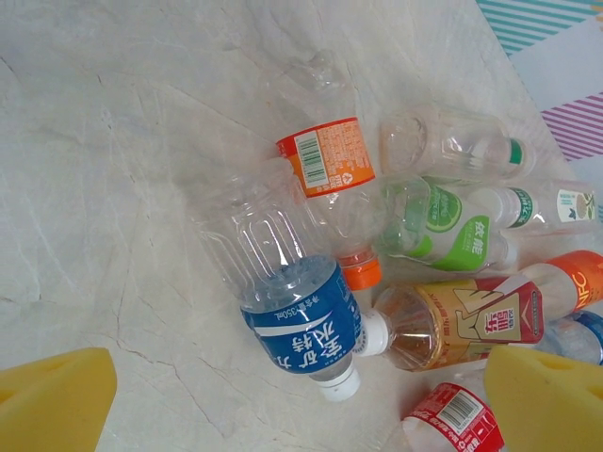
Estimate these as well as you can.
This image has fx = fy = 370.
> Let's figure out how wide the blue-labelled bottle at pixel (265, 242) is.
6.3 cm
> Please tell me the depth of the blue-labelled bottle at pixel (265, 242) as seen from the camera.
19.2 cm
